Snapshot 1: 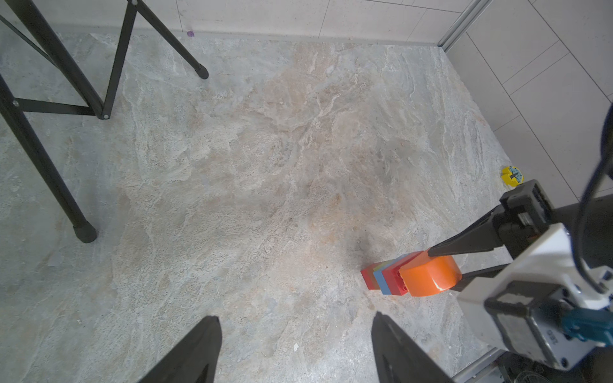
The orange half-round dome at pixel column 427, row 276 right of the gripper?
yep
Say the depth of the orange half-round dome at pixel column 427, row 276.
Approximately 0.24 m.
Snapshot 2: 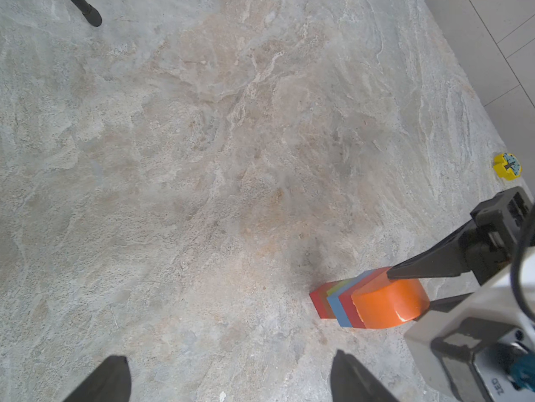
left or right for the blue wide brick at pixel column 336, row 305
right
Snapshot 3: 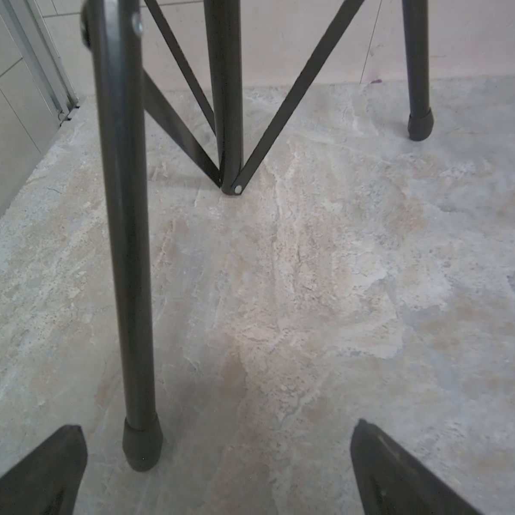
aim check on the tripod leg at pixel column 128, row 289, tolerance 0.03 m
nope
